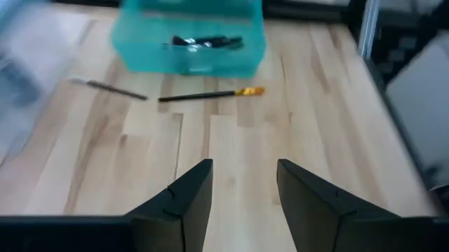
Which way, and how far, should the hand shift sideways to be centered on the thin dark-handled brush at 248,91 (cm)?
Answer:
2.8 centimetres right
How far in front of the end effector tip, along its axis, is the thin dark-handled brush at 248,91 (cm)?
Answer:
approximately 30.4 centimetres
